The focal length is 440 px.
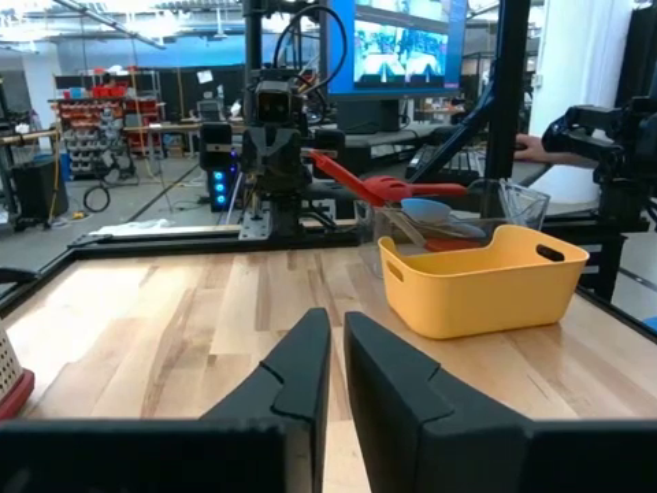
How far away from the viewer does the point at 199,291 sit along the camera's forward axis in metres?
0.603

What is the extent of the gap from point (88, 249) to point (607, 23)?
377.8 cm

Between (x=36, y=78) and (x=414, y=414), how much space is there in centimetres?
500.7

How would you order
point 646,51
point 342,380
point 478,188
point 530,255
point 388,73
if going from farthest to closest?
1. point 646,51
2. point 388,73
3. point 478,188
4. point 530,255
5. point 342,380

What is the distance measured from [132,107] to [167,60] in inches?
22.72

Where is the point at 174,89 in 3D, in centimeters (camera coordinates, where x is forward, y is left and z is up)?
(426.3, 152.3, 154.4)

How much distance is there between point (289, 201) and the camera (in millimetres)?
758

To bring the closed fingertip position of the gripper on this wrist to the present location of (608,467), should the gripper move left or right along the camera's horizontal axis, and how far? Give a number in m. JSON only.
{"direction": "right", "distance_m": 0.021}

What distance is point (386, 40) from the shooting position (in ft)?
3.409

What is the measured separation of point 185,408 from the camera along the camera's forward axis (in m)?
0.379

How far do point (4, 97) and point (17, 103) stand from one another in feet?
0.725

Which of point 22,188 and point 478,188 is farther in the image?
point 22,188

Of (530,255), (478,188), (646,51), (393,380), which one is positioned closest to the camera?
(393,380)

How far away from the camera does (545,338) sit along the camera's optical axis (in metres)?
0.488

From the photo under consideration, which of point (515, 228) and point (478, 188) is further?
point (478, 188)

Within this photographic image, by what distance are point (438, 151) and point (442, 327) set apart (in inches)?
16.66

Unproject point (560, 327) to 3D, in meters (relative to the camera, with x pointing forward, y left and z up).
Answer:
(0.510, -0.257, -0.091)

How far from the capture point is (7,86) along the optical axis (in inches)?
132.66

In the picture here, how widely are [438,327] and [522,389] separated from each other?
99 millimetres

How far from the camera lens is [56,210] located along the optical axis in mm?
3418

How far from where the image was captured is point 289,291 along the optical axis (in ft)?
1.976

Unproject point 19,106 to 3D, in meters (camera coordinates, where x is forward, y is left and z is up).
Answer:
(3.447, 2.545, 1.158)

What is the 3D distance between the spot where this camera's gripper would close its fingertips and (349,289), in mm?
499

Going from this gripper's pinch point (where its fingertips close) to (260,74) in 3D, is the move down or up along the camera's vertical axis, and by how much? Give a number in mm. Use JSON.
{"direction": "up", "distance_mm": 262}

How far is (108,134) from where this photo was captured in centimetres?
409.2

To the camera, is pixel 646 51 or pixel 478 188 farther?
pixel 646 51

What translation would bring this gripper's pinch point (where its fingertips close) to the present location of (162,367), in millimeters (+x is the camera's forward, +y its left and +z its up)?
(325, 170, -103)
